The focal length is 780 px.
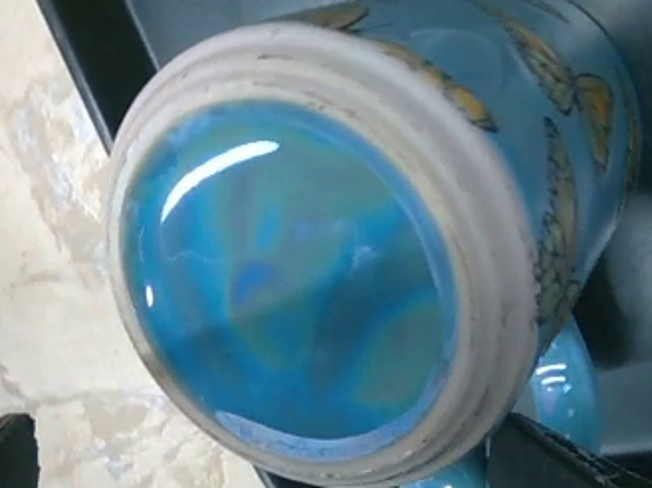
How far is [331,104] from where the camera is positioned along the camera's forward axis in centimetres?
11.8

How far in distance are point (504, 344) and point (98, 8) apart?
0.640 ft

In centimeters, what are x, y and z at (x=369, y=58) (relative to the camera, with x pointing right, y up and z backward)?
(0.6, 2.7, -12.1)

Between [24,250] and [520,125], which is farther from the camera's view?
[24,250]

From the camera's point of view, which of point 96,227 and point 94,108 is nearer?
point 94,108

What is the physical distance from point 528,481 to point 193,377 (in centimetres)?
6.1

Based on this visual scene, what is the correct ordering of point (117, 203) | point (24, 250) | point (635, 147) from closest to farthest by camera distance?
point (117, 203) < point (635, 147) < point (24, 250)

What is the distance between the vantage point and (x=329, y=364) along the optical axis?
0.129 meters

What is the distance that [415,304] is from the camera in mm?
120

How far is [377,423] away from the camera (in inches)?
5.11

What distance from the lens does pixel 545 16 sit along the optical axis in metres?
0.179

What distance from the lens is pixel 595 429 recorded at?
0.197 metres

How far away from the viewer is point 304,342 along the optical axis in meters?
0.129

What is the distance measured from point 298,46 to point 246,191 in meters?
0.023

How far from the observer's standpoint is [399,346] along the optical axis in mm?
123

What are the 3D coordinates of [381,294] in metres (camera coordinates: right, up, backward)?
(0.008, -0.008, -0.122)

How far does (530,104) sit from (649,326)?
0.358 feet

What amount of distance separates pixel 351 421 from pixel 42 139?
0.722 feet

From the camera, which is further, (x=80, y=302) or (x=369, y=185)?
(x=80, y=302)

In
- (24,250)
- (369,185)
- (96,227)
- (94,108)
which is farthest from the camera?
(24,250)

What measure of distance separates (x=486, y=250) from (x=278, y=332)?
0.037 m

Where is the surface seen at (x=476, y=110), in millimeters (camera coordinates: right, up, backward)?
(22, 20, -122)

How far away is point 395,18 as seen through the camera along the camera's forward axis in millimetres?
140
